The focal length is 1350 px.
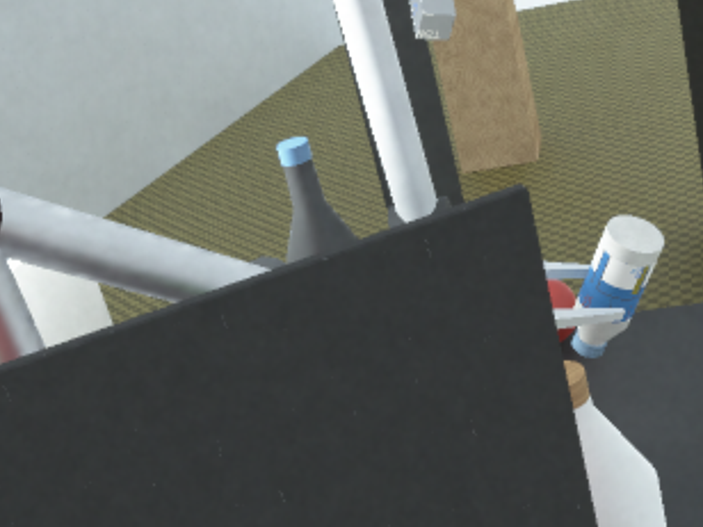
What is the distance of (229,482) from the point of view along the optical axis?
591mm

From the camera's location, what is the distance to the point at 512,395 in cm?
61.6

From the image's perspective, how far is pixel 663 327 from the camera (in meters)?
1.401

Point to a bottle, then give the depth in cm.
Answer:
(617, 279), 115.0 cm

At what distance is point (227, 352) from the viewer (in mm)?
571

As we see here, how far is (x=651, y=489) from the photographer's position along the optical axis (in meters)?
0.754
